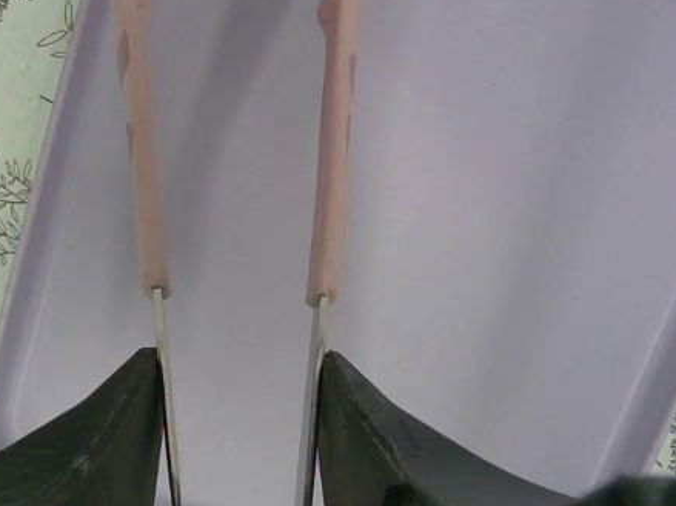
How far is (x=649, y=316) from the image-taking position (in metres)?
0.241

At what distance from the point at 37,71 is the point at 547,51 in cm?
16.1

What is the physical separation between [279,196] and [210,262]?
1.24 inches

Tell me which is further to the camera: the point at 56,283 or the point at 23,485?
the point at 56,283

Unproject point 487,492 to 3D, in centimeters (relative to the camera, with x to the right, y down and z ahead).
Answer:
(1.6, 2.6, 7.3)

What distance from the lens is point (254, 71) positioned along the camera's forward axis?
0.211 meters

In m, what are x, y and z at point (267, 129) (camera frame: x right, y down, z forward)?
(-0.023, -0.039, 0.214)

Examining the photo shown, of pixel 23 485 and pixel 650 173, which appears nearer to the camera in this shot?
pixel 23 485

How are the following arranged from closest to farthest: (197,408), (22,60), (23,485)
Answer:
(23,485), (22,60), (197,408)

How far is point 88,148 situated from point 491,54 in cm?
13.1

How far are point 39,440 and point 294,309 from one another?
0.460ft

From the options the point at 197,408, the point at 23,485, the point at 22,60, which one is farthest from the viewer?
the point at 197,408

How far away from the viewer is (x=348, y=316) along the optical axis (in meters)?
0.227

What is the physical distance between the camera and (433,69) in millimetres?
219

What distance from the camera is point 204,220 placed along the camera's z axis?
8.46 inches

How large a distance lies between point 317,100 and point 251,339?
0.266 feet

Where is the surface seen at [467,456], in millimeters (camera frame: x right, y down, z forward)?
(17, 27, 89)

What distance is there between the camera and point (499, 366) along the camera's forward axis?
0.237 meters

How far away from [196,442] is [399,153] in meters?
0.119

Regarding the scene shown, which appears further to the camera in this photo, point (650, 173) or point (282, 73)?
point (650, 173)

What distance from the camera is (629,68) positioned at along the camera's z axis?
228 mm

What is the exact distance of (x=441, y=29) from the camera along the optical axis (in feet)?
0.714

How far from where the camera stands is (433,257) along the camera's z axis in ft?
0.748
